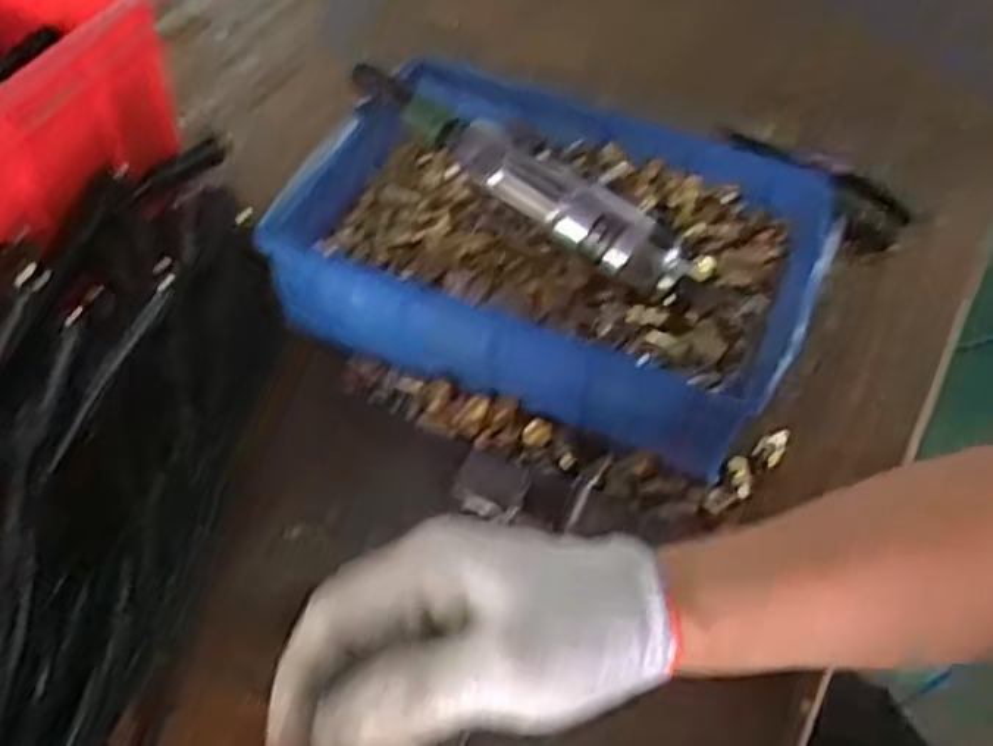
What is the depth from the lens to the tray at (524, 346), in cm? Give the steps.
Edges: (300, 166), (801, 350)
Physical span parallel to the image plane: about 32.1 cm
Span in the image = sqrt((801 - 300)^2 + (350 - 166)^2) = 534 px
Focal length: about 940 px
Distance = focal length * physical span / span in the image = 940 * 32.1 / 534 = 56.5 cm
